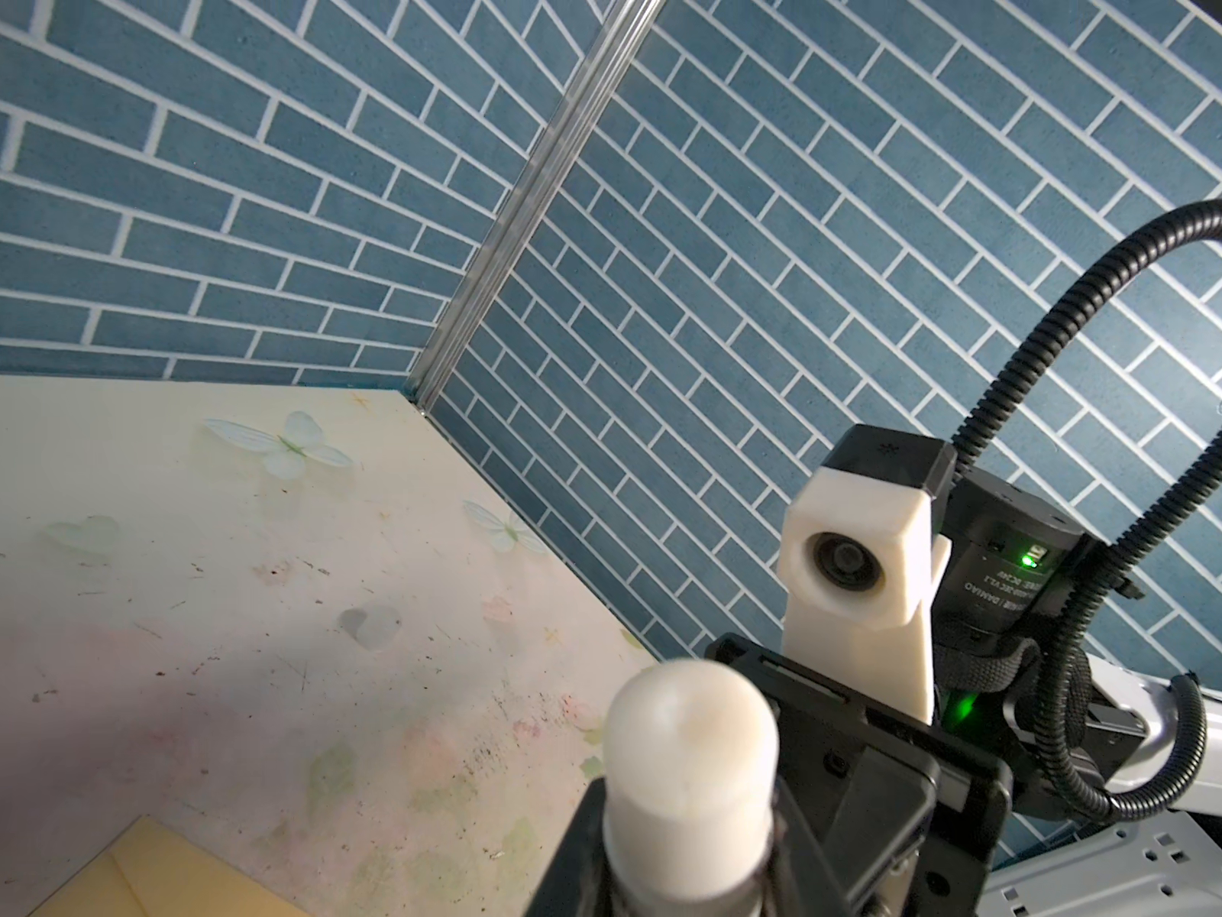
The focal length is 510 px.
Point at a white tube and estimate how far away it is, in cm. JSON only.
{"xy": [688, 727], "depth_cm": 6.7}
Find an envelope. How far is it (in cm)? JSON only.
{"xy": [148, 876], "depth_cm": 25.1}
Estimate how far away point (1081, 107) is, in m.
0.516
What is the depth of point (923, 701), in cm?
16.2
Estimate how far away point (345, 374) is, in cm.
66.3
